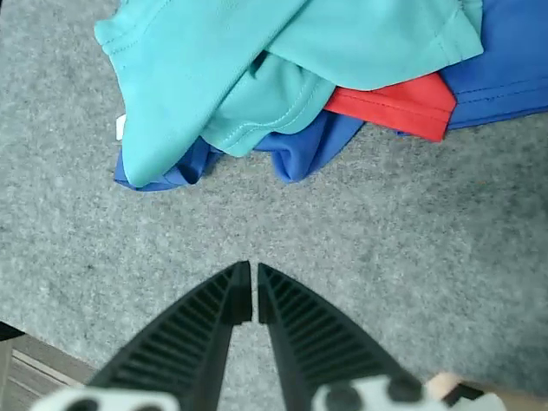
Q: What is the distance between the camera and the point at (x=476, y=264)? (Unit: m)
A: 0.224 m.
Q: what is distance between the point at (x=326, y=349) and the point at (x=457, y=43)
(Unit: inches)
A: 7.2 in.
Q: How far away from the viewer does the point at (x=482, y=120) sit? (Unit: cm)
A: 22.1 cm.
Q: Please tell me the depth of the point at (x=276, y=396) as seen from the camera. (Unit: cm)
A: 26.4 cm.
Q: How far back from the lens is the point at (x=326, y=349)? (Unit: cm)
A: 9.0 cm.
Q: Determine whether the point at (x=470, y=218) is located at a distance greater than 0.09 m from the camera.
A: Yes.
